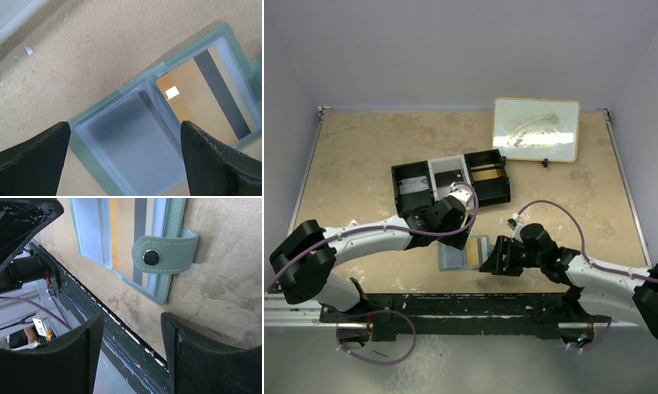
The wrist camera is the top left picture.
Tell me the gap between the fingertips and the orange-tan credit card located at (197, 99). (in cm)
about 7.6cm
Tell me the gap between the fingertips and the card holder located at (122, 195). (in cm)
about 9.4cm
